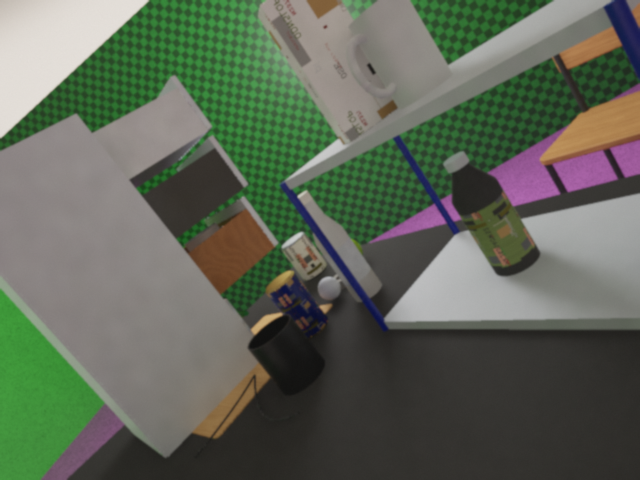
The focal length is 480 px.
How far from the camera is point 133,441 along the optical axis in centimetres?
102.5

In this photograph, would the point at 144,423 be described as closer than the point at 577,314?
No

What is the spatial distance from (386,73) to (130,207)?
1.838 feet

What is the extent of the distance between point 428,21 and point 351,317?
310.4 cm

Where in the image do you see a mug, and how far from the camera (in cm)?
(287,355), 74.2 cm

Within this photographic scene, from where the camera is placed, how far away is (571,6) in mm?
415

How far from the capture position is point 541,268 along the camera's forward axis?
611 mm

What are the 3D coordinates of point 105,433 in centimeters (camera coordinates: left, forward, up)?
(176.4, 395.4, -159.1)

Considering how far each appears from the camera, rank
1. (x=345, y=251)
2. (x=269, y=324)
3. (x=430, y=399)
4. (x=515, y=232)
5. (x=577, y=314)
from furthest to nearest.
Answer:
(x=345, y=251)
(x=269, y=324)
(x=515, y=232)
(x=430, y=399)
(x=577, y=314)

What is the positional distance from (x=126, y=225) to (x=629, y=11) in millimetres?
796

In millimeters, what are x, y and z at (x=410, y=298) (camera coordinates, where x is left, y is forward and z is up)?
(-144, 766, -93)

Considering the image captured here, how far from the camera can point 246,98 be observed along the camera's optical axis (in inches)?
147.97

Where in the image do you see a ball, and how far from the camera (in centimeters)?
(329, 288), 98.8 centimeters

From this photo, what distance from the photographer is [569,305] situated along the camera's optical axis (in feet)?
1.697

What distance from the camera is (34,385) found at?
4.327 m

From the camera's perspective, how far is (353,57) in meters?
0.513

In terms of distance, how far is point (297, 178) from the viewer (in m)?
0.670

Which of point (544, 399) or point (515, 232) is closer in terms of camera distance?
point (544, 399)

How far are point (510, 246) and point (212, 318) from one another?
567 millimetres
